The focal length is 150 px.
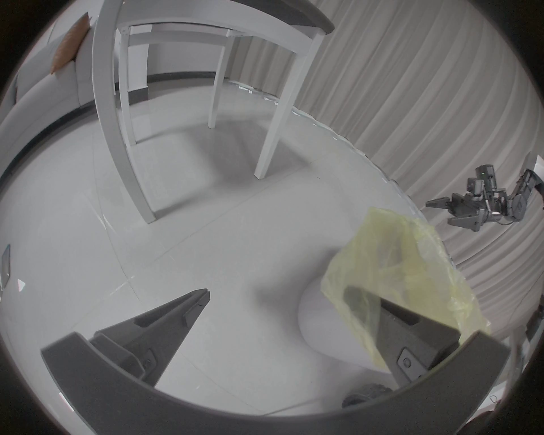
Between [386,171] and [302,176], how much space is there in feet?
3.20

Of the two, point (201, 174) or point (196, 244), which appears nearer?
point (196, 244)

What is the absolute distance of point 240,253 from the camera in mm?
313

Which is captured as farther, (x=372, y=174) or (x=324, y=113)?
(x=324, y=113)

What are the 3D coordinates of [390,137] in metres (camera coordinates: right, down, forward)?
(0.901, -0.625, 0.842)

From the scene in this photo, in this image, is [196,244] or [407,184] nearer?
[196,244]

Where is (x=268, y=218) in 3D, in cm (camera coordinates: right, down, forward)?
(-1.1, -0.1, 38.9)

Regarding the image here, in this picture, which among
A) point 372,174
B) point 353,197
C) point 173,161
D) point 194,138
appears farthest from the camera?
point 372,174

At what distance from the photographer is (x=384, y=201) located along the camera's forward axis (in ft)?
2.42

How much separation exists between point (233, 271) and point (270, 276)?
0.08 m

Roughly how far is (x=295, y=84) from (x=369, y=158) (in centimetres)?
112.5

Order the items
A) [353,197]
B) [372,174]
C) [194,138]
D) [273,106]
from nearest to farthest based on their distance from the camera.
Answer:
1. [194,138]
2. [353,197]
3. [372,174]
4. [273,106]

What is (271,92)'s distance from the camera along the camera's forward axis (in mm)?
1214

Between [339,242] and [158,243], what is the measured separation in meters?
0.48

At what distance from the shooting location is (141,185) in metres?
0.31

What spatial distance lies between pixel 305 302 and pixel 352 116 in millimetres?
1337

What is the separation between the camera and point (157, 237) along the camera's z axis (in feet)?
0.86

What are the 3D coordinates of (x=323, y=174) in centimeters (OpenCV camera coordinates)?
(22.9, -20.1, 62.7)

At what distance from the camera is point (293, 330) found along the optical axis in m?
0.26

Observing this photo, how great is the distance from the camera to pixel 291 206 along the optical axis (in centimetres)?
44.5

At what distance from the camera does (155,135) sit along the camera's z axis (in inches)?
16.71

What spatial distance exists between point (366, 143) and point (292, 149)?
81.4 cm

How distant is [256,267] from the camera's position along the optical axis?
12.11 inches
